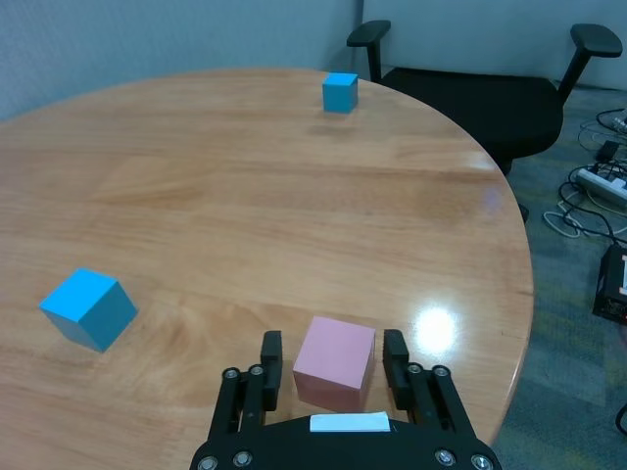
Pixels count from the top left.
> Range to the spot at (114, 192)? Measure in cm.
33.3
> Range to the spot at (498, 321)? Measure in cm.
20.7
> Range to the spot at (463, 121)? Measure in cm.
102.7
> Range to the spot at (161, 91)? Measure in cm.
49.5
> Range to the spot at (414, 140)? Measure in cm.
35.2
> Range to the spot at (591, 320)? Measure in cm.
103.9
